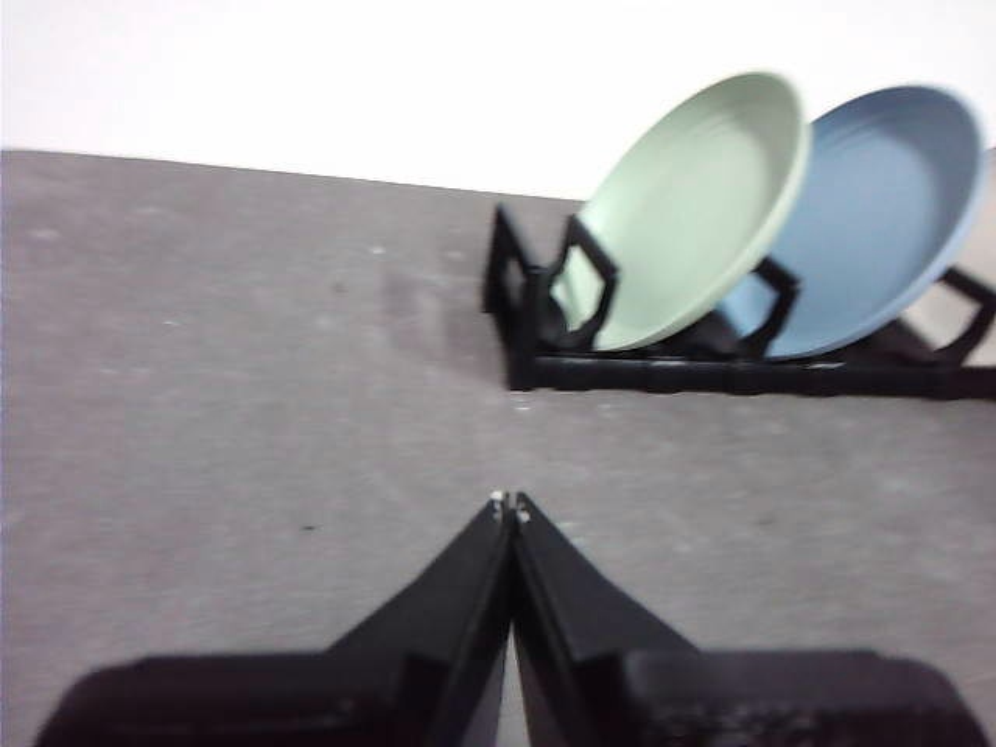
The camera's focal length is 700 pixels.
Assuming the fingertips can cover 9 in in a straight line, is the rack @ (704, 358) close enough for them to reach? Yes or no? no
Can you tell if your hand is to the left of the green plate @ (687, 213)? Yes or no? yes
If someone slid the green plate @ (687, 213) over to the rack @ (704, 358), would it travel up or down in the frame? down
